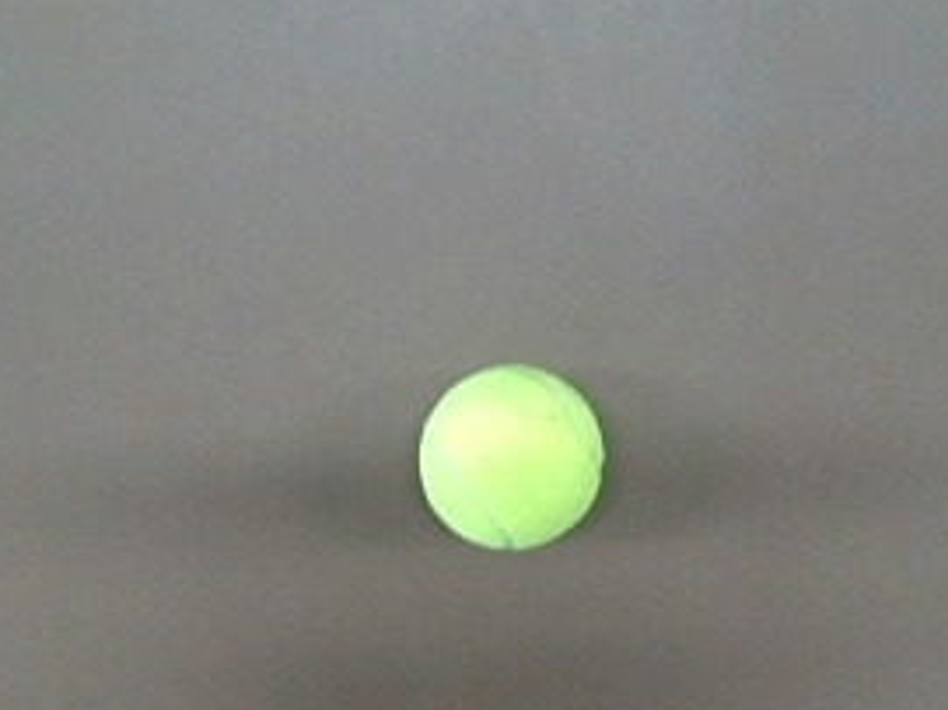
What's the actual width across the tennis ball at (512, 438), in cm? Answer: 6.5 centimeters
How far into the scene is the tennis ball at (512, 438), counting from the camera, in cm? Answer: 47.4 centimeters
